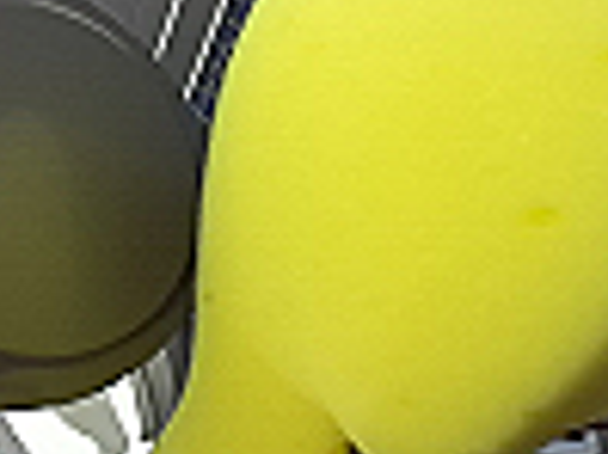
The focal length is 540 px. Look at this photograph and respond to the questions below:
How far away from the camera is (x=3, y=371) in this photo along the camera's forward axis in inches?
5.69

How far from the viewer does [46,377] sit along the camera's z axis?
14.9cm

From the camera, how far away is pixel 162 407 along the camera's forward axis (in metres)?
0.631

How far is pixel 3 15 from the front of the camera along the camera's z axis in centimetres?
14.8

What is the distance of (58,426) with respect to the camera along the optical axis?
2.648ft

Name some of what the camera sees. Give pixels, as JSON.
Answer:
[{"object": "bright yellow sponge", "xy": [494, 205]}]

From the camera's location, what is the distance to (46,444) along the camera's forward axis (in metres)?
0.814

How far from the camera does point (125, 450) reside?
70.5 cm
